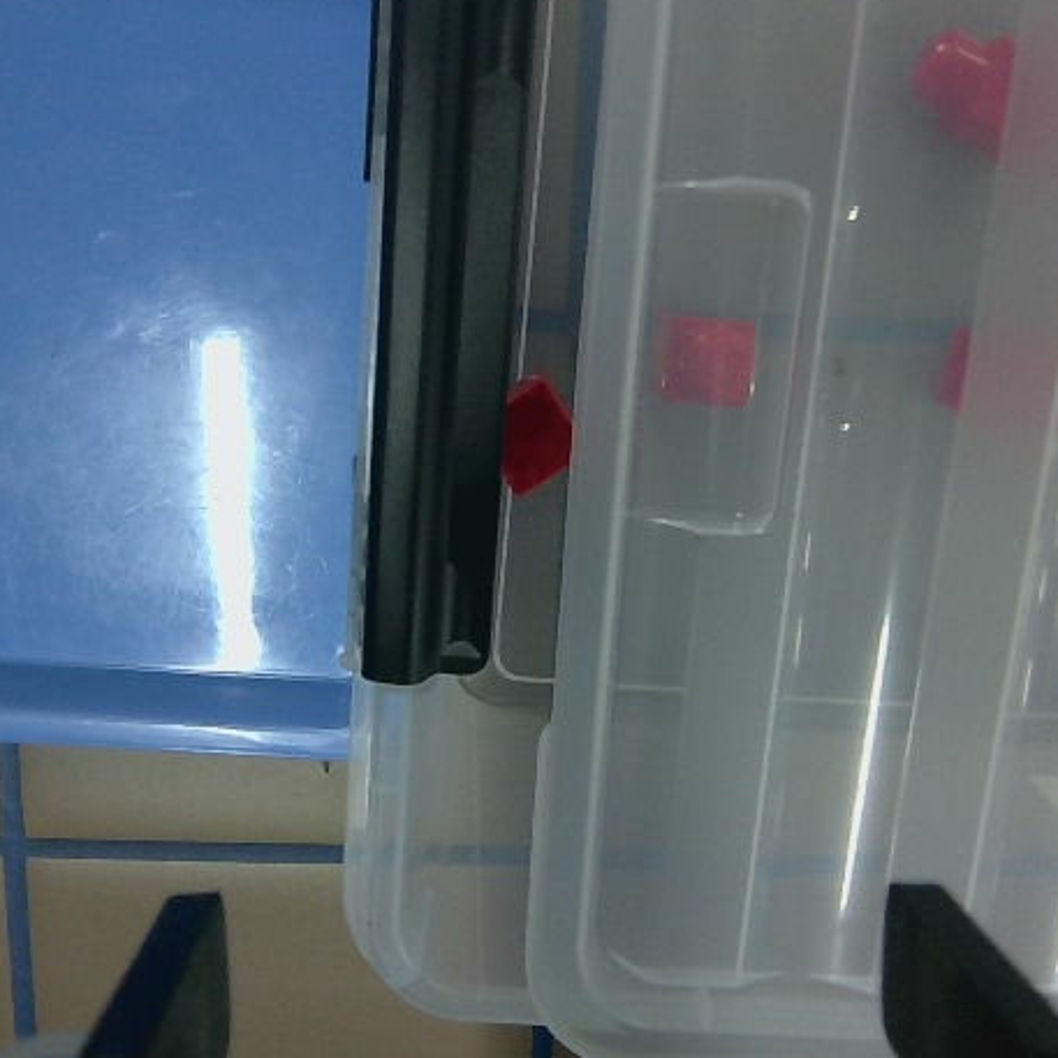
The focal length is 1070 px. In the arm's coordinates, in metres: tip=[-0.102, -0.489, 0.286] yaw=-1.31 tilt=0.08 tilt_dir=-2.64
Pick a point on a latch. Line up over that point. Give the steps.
Latch: at (438, 311)
Where the gripper would land: (486, 535)
Error right in the image ≈ -0.016 m
Error up in the image ≈ 0.089 m
Image right, in the arm's axes = (cos(yaw), sin(yaw)) = (cos(-1.31), sin(-1.31)) = (0.258, -0.966)
Image up, in the arm's axes = (-sin(yaw), cos(yaw)) = (0.966, 0.258)
Move = error right × image right + error up × image up = -0.016 × (0.258, -0.966) + 0.089 × (0.966, 0.258) = (0.082, 0.038) m
Target = tip + move = (-0.102, -0.489) + (0.082, 0.038) = (-0.020, -0.451) m
Length of the move = √(0.082² + 0.038²) = 0.090 m
Lined up already (within 0.02 m)? 0.090 ≥ 0.02, so no
